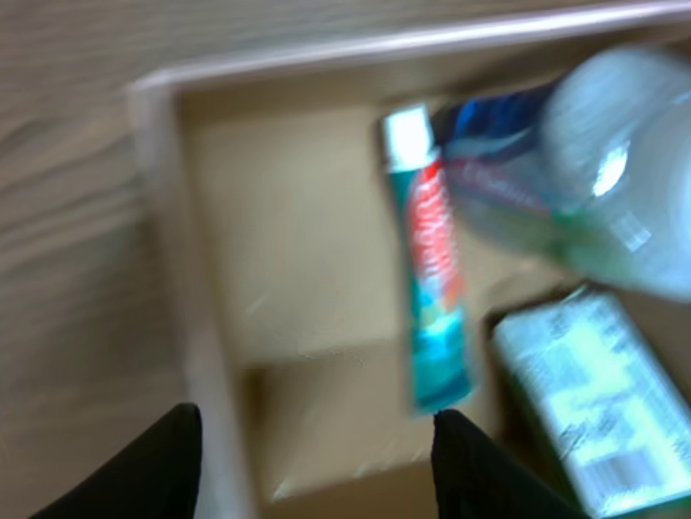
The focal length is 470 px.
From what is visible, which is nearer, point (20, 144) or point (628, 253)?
point (628, 253)

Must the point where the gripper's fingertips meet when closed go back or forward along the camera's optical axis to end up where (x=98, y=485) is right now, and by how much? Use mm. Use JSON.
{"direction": "back", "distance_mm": 35}

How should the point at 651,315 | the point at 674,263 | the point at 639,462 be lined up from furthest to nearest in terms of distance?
the point at 651,315
the point at 639,462
the point at 674,263

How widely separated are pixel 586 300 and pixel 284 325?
0.477ft

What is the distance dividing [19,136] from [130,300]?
0.083 meters

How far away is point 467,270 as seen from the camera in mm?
236

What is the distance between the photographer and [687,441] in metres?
0.186

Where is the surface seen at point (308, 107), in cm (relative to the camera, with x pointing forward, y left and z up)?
(20.7, 1.7, 6.7)

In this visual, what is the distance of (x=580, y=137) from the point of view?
129 mm

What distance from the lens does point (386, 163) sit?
220mm

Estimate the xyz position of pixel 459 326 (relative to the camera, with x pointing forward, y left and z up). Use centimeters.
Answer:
(22.9, -5.5, -3.2)

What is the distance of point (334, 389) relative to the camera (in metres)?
0.231

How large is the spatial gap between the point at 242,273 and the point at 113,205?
6.4 centimetres

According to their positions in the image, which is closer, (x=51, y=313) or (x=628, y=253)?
(x=628, y=253)

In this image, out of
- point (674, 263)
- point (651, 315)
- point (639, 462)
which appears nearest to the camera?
point (674, 263)

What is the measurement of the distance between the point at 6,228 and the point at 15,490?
0.402ft

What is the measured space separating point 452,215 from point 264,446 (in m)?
0.146

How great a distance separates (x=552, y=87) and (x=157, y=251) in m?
0.166

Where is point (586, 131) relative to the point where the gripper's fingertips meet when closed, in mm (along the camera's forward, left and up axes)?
(33, -70, 68)

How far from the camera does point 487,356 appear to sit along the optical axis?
0.246 meters

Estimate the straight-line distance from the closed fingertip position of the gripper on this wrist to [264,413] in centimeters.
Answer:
14.1

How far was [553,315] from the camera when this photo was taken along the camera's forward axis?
22.5 centimetres

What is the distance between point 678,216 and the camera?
0.114 meters

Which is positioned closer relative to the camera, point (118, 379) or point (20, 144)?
point (20, 144)

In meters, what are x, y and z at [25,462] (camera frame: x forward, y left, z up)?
(0.207, 0.149, -0.094)

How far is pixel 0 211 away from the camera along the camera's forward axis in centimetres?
19.0

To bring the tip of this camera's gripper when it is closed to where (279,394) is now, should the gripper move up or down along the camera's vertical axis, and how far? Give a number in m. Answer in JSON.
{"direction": "down", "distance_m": 0.031}
